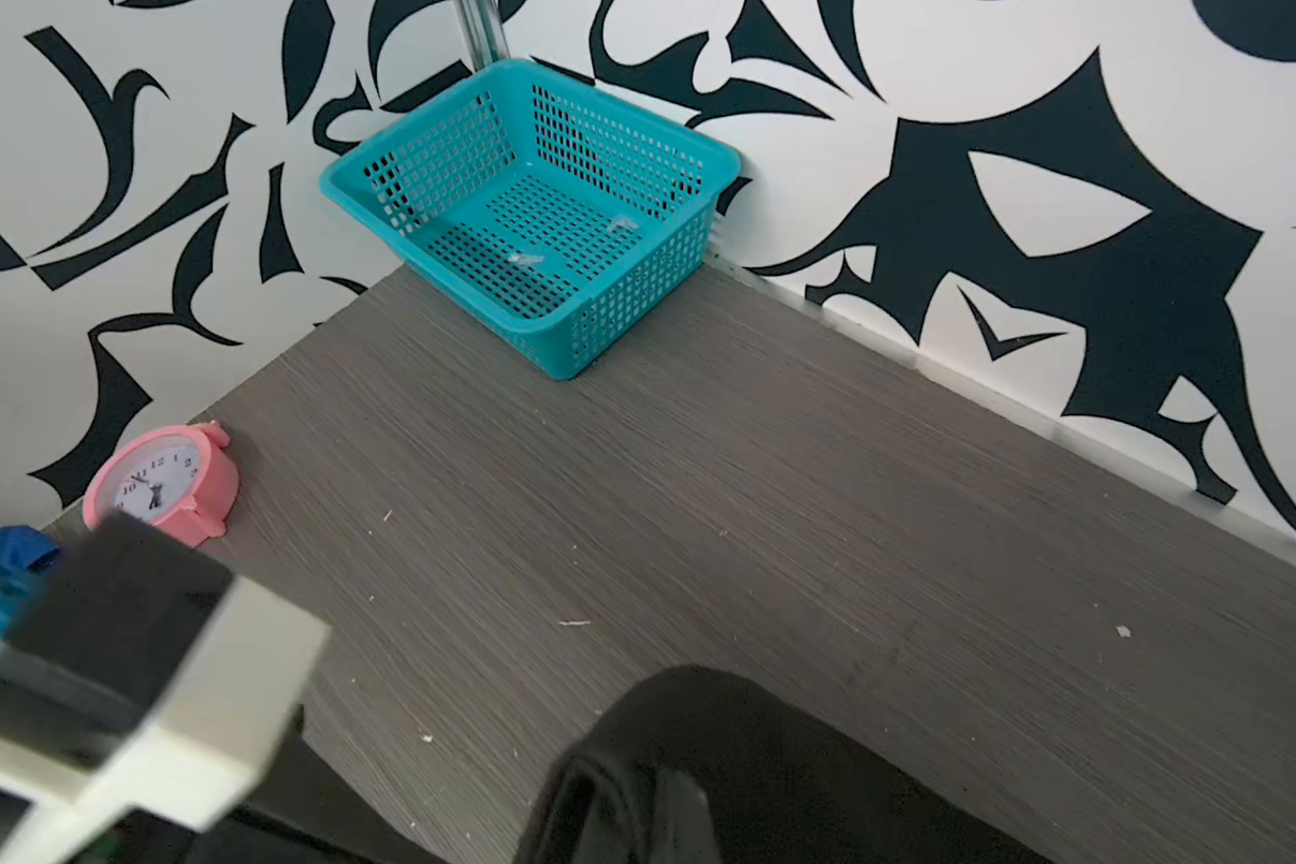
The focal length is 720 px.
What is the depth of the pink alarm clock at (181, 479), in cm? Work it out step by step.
Physical size ≈ 11.1 cm
Edge pixels: (104, 464), (236, 490)
Size in the image = sqrt((236 - 104)^2 + (490 - 464)^2) = 135 px
Depth = focal length * physical size / size in the image = 720 * 11.1 / 135 = 59.2 cm
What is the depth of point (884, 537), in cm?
51.8
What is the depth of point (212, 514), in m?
0.59
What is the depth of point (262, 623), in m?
0.13
